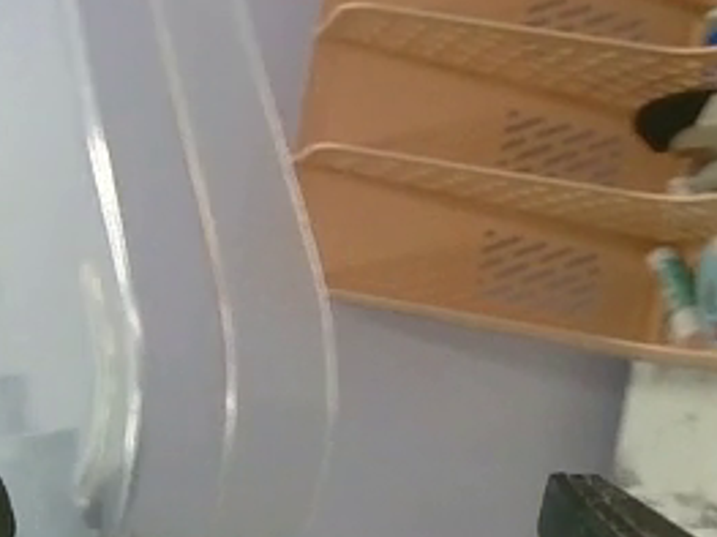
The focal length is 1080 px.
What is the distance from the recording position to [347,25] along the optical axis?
2.205ft

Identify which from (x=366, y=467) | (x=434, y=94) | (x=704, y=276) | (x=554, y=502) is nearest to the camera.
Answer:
(x=554, y=502)

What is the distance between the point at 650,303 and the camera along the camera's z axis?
725 millimetres

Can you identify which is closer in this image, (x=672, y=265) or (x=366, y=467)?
(x=672, y=265)

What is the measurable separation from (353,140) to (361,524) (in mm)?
274

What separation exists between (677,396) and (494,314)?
0.13 metres

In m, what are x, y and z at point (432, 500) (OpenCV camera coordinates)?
(0.053, 0.169, 0.774)

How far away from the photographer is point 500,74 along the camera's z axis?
702 millimetres

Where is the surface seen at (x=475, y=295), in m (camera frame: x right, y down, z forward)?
(0.076, 0.019, 0.707)

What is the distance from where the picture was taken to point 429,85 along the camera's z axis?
69.9cm

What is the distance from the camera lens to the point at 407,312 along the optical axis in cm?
69.9

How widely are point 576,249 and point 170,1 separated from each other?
60.2 centimetres

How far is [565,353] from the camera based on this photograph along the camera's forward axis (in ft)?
2.62

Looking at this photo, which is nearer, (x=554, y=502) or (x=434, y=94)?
(x=554, y=502)

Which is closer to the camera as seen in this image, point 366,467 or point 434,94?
point 434,94

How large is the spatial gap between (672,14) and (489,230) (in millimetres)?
191

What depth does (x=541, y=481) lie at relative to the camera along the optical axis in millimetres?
794

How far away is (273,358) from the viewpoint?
5.17 inches

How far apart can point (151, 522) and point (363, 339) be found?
631 mm

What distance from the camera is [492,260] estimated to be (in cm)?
70.9

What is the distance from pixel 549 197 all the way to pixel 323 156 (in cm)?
14.0

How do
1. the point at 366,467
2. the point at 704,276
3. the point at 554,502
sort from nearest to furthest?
the point at 554,502, the point at 704,276, the point at 366,467

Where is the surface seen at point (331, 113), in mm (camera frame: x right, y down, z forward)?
(-18, -96, 684)
